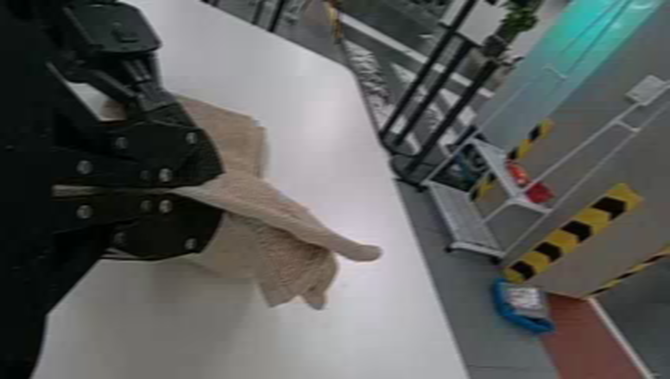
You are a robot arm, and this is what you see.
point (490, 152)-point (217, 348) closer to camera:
point (217, 348)
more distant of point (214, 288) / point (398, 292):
point (398, 292)
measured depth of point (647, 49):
1.7 m
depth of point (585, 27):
2.0 m
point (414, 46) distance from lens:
5.8 m
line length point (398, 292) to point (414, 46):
6.1 m
